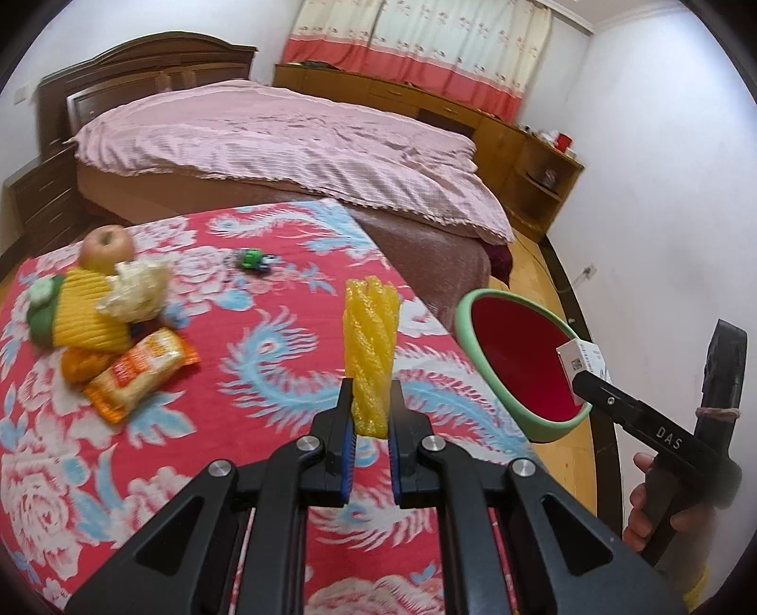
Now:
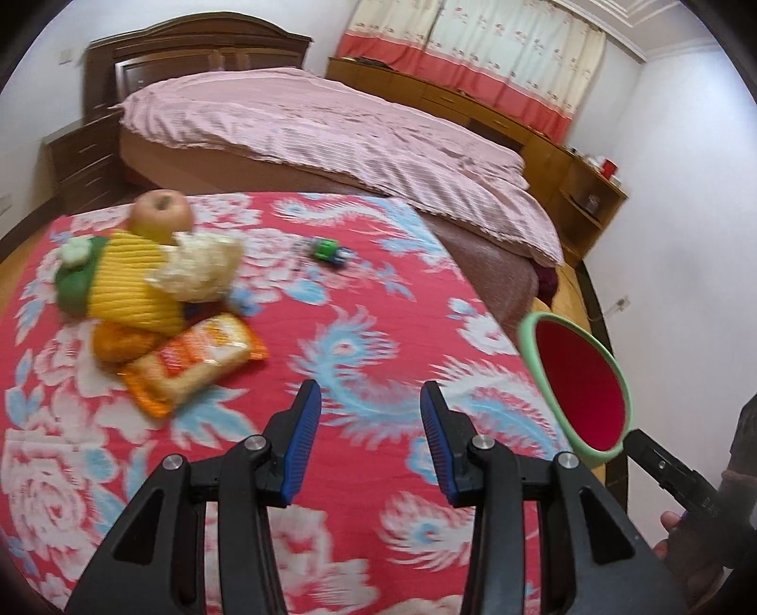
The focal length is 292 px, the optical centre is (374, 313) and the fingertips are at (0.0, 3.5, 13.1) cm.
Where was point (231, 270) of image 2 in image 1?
[162, 290]
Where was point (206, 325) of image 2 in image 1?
[147, 340]
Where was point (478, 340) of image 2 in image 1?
[403, 325]
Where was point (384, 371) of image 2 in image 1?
[305, 363]
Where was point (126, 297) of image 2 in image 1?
[82, 324]
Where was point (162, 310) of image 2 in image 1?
[112, 332]
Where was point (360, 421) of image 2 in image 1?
[282, 411]
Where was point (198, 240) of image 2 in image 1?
[134, 268]
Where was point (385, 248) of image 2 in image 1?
[311, 249]
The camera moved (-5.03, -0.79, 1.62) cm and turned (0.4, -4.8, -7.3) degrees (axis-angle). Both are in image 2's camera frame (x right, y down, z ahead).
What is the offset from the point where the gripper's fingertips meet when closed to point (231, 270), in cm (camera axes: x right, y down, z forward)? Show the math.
Same point in image 1: (162, 290)
Lens distortion: too large to triangulate
Estimated depth ≈ 18.4 cm
Right of the camera ≈ -10.0 cm
Down from the camera ≈ -2.9 cm
Offset = (right, down, depth) - fingertips = (-10.0, -2.9, 18.4) - (0.0, 3.5, 13.1) = (-10.0, -6.4, 5.3) cm
If I closed now, would that point be between the fingertips? no
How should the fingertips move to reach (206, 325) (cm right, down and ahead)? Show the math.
Same point in image 1: (147, 340)
Lens distortion: too large to triangulate
Estimated depth ≈ 17.5 cm
Right of the camera ≈ -11.4 cm
Down from the camera ≈ 0.9 cm
Offset = (right, down, depth) - fingertips = (-11.4, 0.9, 17.5) - (0.0, 3.5, 13.1) = (-11.4, -2.6, 4.4) cm
If I closed now, would that point be between the fingertips? no
